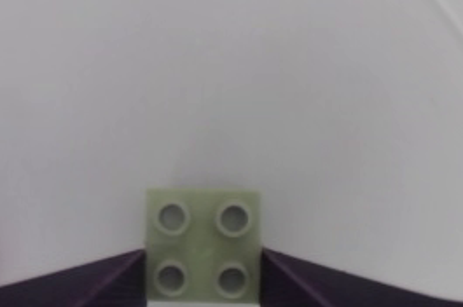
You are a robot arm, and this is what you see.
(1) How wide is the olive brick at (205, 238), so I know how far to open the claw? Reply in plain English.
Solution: A gripper closing on the olive brick at (205, 238) needs an opening of about 2.9 centimeters.
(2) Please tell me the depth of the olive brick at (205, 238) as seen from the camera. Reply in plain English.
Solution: The distance between the lens and the olive brick at (205, 238) is 9.7 centimeters.
